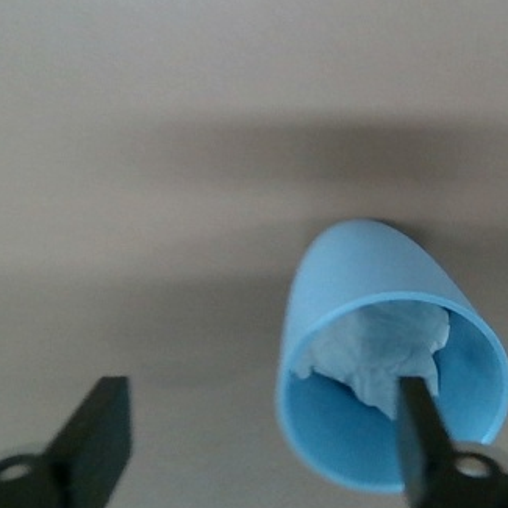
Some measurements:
### What lateral offset do the fingertips have to make up to be aligned with the blue cup? No need to be exact.
0.03 m to the right

### Along the gripper's forward direction, how far do the fingertips have left to the blue cup? No need to be exact.
about 0.07 m

### Which vertical way does the arm shift, in its camera's picture, to aim straight at the blue cup?
up

